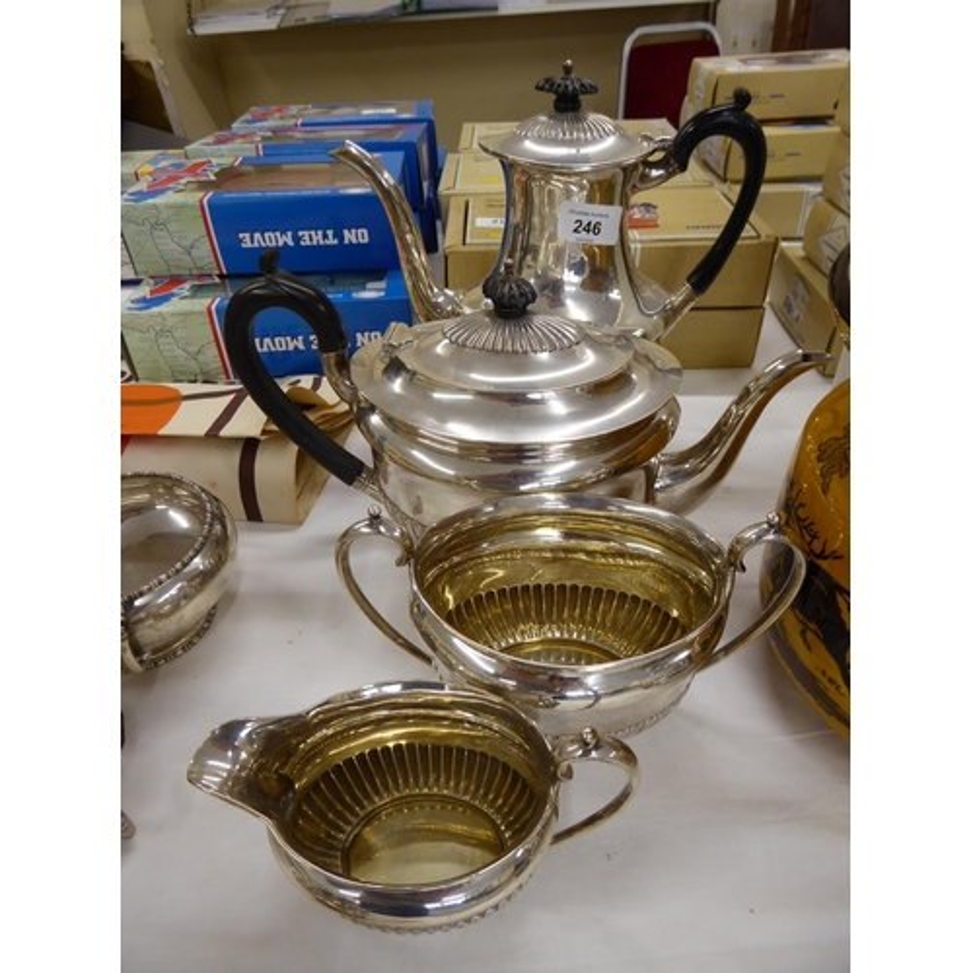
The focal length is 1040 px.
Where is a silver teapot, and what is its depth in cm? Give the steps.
Location: (499, 403)
Endpoints: (236, 368), (744, 438)
Apparent size = √((744 - 236)² + (438 - 368)²) = 513 px
Real size ≈ 21.8 cm
Depth = focal length · real size / apparent size = 1040 · 21.8 / 513 = 44.2 cm
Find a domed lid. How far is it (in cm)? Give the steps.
Location: (514, 374)
Endpoints: (351, 366), (682, 374)
Apparent size = √((682 - 351)² + (374 - 366)²) = 331 px
Real size ≈ 13.9 cm
Depth = focal length · real size / apparent size = 1040 · 13.9 / 331 = 43.7 cm
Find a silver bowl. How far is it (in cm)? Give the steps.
Location: (170, 565)
Endpoints: (156, 666), (180, 477)
Apparent size = √((180 - 156)² + (666 - 477)²) = 191 px
Real size ≈ 8.7 cm
Depth = focal length · real size / apparent size = 1040 · 8.7 / 191 = 47.4 cm
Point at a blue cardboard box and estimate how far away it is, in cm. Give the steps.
Location: (285, 341)
Endpoints: (125, 337), (409, 306)
Apparent size = √((409 - 125)² + (337 - 306)²) = 286 px
Real size ≈ 17.6 cm
Depth = focal length · real size / apparent size = 1040 · 17.6 / 286 = 64.0 cm
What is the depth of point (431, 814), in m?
0.411
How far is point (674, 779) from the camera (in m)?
0.432
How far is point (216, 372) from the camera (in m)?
0.657
